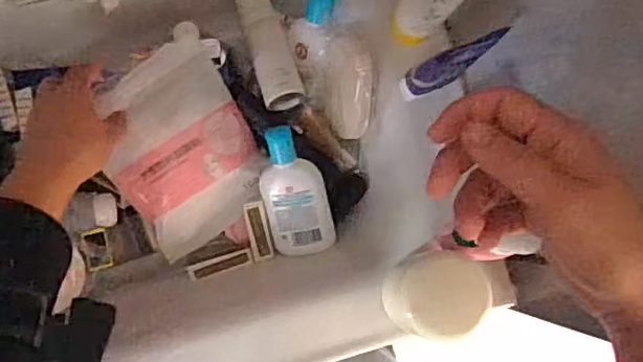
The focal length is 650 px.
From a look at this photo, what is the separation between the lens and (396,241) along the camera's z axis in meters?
0.60

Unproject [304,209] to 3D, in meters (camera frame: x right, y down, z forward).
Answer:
(-0.016, 0.027, 0.617)

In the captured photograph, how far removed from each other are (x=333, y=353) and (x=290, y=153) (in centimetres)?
18.9

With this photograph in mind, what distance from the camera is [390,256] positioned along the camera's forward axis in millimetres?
596

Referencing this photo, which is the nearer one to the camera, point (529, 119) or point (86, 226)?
point (529, 119)

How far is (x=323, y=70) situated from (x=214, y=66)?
10.6cm

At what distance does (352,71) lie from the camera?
0.59 meters

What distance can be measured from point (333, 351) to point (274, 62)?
0.28 m

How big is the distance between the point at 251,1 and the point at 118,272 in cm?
30.0

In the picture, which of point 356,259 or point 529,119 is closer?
point 529,119

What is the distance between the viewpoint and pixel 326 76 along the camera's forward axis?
63.5 centimetres

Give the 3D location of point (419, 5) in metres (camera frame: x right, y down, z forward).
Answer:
(0.079, -0.141, 0.519)

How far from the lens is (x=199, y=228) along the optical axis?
0.62 m

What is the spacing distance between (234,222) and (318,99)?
0.484ft

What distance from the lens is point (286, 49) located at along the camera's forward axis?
0.65 m

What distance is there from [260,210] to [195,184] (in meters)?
0.07

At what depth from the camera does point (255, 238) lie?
63.7 cm

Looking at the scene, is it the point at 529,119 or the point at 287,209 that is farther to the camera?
the point at 287,209

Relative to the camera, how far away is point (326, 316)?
1.999 ft

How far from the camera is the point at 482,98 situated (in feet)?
1.06

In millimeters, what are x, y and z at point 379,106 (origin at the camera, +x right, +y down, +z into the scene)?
(55, -71, 617)
